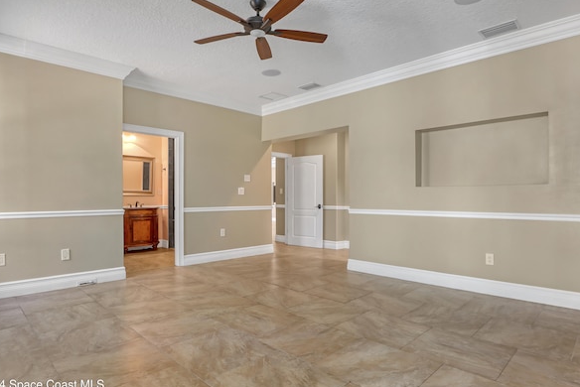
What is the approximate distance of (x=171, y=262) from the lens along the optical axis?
585cm

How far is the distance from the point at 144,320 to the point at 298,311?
1.44 m

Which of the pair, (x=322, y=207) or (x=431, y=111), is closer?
(x=431, y=111)

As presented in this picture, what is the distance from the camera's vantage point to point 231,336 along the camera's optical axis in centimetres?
272

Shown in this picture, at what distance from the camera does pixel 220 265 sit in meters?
5.50

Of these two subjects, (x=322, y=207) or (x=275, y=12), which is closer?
(x=275, y=12)

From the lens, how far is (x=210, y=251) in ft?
19.0

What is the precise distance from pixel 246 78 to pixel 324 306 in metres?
3.39

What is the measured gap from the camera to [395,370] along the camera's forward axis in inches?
87.0

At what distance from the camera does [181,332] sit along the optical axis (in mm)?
2790

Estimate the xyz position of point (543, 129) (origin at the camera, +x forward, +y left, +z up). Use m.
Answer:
(3.72, -2.79, 0.70)

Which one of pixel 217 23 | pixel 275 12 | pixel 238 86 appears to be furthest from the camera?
pixel 238 86

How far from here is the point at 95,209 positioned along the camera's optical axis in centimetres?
439

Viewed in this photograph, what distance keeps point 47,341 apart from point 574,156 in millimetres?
5030

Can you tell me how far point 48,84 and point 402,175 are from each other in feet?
15.2

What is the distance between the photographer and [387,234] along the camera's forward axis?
4773 mm

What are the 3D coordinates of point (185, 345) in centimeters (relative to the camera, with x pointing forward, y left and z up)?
(255, 79, -116)

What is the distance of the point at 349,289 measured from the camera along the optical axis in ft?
13.4

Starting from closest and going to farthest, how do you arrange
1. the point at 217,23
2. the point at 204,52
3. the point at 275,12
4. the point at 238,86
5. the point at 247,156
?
the point at 275,12, the point at 217,23, the point at 204,52, the point at 238,86, the point at 247,156

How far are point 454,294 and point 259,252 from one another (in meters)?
3.61

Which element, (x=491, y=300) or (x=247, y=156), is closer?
(x=491, y=300)

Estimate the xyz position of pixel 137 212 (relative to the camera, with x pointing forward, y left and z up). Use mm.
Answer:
(6818, 3101, -394)

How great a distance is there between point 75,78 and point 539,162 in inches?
220
